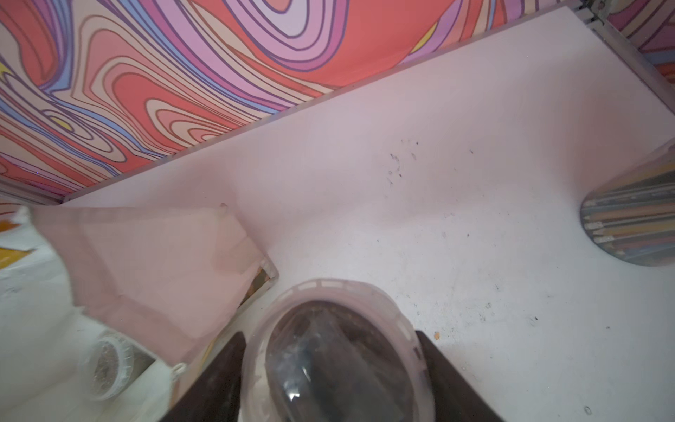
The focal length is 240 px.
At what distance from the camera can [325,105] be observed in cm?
44.9

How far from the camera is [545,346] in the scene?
0.235 meters

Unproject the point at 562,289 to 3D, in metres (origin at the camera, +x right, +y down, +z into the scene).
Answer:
(0.247, 0.077, 0.247)

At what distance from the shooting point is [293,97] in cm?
48.0

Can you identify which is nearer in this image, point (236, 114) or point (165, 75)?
point (165, 75)

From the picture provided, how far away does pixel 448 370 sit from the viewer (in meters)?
0.073

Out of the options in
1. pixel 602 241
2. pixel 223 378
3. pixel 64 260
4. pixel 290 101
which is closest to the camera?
pixel 223 378

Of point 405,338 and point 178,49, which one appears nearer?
point 405,338

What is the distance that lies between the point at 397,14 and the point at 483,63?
157mm

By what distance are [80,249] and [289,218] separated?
0.241 meters

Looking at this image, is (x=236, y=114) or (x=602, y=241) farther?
(x=236, y=114)

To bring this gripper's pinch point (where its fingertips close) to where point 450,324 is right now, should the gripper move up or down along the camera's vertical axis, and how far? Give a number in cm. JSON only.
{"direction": "down", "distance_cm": 6.8}

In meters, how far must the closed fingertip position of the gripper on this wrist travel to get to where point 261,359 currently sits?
0.028

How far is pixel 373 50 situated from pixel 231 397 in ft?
1.604

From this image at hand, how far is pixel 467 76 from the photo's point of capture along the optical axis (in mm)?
377

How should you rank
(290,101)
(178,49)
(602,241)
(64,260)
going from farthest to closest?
(290,101) → (178,49) → (602,241) → (64,260)

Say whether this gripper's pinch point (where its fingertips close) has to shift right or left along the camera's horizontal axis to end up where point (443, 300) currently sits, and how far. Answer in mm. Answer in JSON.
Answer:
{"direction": "right", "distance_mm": 136}

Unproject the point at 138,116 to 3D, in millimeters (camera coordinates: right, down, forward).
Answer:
(-376, -176, 472)

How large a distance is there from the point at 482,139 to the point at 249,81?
40.2cm

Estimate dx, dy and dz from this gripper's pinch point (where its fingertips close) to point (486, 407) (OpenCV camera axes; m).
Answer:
(0.041, -0.003, -0.034)

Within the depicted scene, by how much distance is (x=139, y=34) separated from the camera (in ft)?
1.169

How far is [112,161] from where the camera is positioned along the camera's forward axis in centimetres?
56.1

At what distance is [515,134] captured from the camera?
32.0cm

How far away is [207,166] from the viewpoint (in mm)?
485

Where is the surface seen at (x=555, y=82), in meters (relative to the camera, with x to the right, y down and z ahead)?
(0.322, -0.168, 0.330)

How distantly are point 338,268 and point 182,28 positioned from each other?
40.8 centimetres

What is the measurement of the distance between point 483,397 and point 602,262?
180 millimetres
